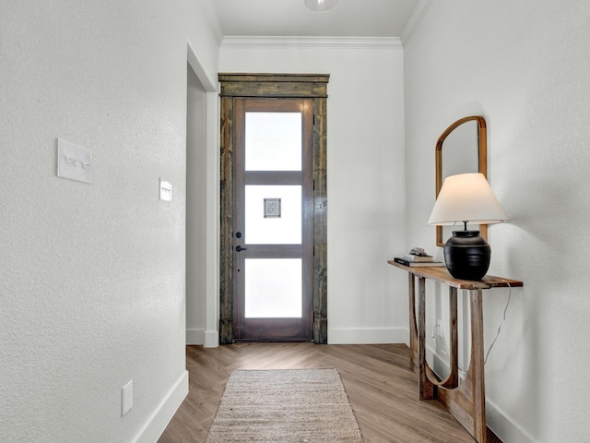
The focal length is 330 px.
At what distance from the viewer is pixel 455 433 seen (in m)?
1.78

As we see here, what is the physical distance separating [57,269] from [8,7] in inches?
27.7

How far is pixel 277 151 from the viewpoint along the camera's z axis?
327 cm

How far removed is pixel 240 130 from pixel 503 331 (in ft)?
8.74

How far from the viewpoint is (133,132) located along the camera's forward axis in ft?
4.89

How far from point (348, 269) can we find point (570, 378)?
203cm

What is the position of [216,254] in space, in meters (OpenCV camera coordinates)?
(-0.75, 0.31, 3.16)

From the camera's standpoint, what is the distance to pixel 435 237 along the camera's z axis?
2521 millimetres

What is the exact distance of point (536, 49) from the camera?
148 cm

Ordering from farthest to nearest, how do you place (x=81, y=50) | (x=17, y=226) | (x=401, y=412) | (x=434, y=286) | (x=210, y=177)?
(x=210, y=177), (x=434, y=286), (x=401, y=412), (x=81, y=50), (x=17, y=226)

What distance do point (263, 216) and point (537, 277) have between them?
2.28 metres

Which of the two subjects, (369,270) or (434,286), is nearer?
(434,286)

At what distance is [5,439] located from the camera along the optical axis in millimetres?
832

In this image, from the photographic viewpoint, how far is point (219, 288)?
3.19 metres

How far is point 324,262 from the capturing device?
323 centimetres

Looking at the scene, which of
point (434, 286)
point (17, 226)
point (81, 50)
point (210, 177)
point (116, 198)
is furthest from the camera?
point (210, 177)

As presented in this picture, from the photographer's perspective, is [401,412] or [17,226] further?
[401,412]

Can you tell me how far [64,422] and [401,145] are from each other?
10.4 feet

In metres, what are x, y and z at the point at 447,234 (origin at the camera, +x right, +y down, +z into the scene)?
(1.07, 0.09, 2.33)

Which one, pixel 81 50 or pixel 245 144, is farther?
pixel 245 144

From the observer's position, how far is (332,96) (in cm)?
329

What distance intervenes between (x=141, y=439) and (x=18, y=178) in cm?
132

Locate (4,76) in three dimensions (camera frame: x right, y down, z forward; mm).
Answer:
(-716, -358, 820)
